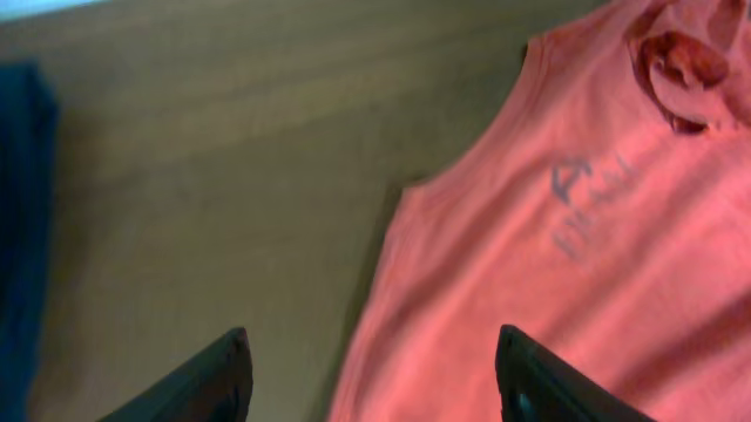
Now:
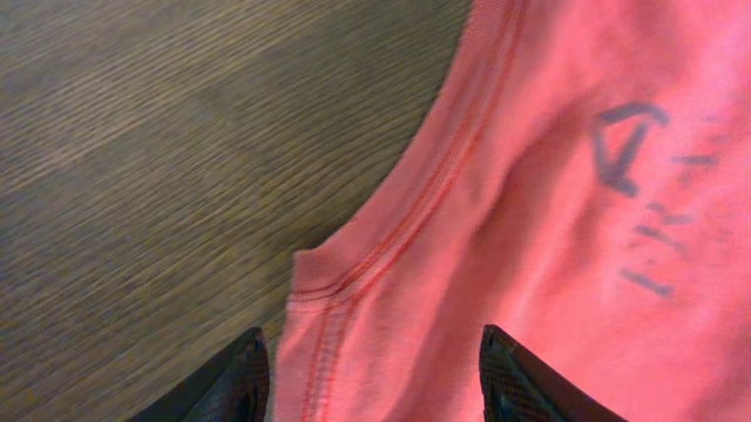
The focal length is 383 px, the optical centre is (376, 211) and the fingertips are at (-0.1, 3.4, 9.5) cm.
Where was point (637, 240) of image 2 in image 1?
[564, 226]
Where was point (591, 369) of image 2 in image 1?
[528, 281]
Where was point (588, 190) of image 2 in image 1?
[545, 196]
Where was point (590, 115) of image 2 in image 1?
[555, 161]
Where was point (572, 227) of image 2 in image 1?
[533, 211]
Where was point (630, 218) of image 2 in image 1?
[563, 215]
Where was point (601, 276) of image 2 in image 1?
[542, 237]
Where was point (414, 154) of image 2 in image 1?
[469, 158]
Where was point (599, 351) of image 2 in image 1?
[533, 272]
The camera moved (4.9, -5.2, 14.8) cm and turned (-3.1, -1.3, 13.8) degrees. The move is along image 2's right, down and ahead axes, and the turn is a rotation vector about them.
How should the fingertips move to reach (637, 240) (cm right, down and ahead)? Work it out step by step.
In image 1: (564, 226)
Lens distortion: small
With the camera's turn undone = (564, 226) rotated by (3.1, 1.3, -13.8) degrees = (571, 159)
Shift in y = 159 - 240 = -81 px
Pixels from centre = 159 - 211 = -52 px
Depth = (focal length * move down - pixels from centre * move ahead) / shift = (383 * (-5.2) - (-52) * 14.8) / (-81) = (-1991.6 - (-769.6)) / (-81) = -1222 / (-81) = 15.1 cm
Right of the camera ~ 10.5 cm
Down from the camera ~ 1.2 cm
From the fingertips = (right, down, depth) - fingertips = (10.5, 1.2, 15.1) - (-0.1, 3.4, 9.5) = (10.6, -2.2, 5.6) cm
If I closed now, would that point be between the fingertips? no
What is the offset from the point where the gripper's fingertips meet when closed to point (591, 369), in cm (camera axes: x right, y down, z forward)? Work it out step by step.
In image 1: (528, 281)
Lens distortion: small
With the camera's turn undone = (528, 281) rotated by (3.1, 1.3, -13.8) degrees = (547, 221)
Shift in y = 221 - 369 = -148 px
Pixels from centre = 221 - 211 = 10 px
Depth = (focal length * move down - pixels from centre * move ahead) / shift = (383 * (-5.2) - 10 * 14.8) / (-148) = (-1991.6 - 148) / (-148) = -2139.6 / (-148) = 14.5 cm
Right of the camera ~ 8.3 cm
Down from the camera ~ 6.1 cm
From the fingertips = (right, down, depth) - fingertips = (8.3, 6.1, 14.5) - (-0.1, 3.4, 9.5) = (8.4, 2.7, 5.0) cm
If I closed now, would that point be between the fingertips? no
